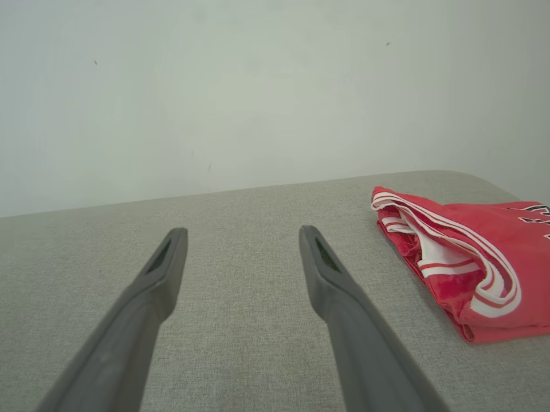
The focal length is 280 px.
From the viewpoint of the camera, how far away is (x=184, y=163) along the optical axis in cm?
63.5

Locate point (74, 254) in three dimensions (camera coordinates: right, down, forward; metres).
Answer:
(-0.250, 0.060, 0.325)

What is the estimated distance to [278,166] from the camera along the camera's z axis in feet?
2.117

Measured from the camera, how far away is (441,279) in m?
0.223

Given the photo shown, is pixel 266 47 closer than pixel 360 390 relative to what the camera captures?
No

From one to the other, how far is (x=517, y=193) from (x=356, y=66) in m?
0.485

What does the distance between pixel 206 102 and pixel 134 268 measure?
405 mm

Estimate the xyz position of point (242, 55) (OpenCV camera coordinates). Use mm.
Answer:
(-63, -287, 551)

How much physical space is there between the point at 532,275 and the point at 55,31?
0.792 meters

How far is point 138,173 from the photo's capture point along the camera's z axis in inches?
25.26

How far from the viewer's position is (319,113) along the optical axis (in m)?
0.601

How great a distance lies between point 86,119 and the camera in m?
0.585

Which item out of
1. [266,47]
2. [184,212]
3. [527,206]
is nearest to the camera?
[527,206]

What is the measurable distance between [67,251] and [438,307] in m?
0.411

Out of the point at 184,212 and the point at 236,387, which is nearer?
the point at 236,387

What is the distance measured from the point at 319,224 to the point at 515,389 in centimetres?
21.9

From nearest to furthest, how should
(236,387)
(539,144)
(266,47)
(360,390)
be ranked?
(360,390) → (236,387) → (266,47) → (539,144)

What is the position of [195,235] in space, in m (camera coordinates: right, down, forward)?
(-0.099, 0.036, 0.340)

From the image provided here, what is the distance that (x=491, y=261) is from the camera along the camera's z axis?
21.7cm

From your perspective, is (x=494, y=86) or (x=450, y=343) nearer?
(x=450, y=343)

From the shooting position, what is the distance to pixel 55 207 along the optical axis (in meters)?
0.667

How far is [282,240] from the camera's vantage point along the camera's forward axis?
318mm

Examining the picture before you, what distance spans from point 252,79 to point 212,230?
357mm
